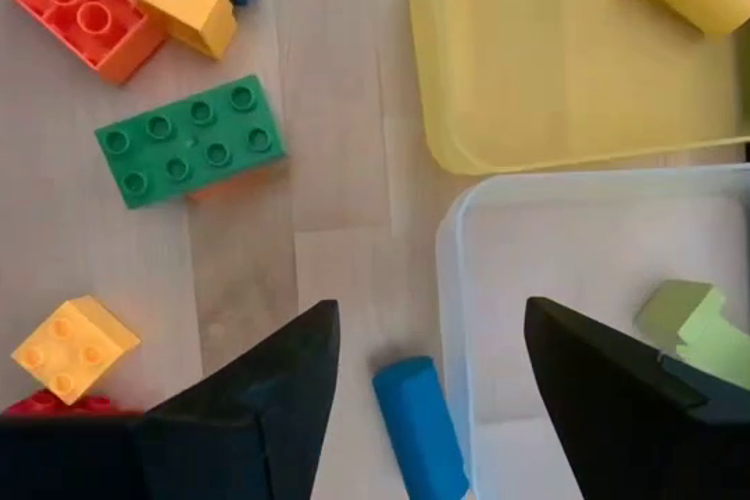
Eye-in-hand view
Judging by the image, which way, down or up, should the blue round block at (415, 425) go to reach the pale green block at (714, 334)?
up
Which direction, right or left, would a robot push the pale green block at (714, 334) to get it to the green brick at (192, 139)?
left
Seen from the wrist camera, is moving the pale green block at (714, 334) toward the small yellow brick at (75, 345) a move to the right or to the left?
left
